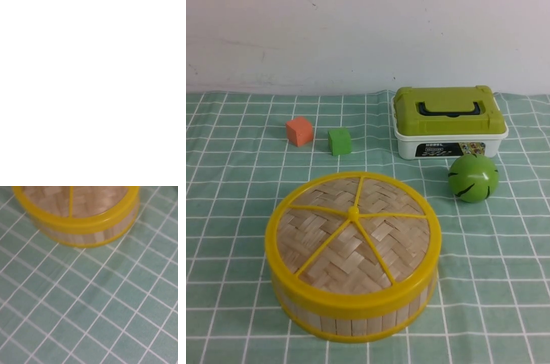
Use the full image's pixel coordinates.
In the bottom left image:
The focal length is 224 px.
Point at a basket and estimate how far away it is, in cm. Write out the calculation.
Position in the image: (89, 237)
Endpoints: (30, 217), (136, 217)
Span in the image = 136 − 30 = 106 px
Real span ≈ 19.1 cm
Distance = focal length × real span / span in the image = 224 × 19.1 / 106 = 40.4 cm
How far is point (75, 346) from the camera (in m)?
0.37
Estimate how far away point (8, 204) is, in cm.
46.7
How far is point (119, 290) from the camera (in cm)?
39.6
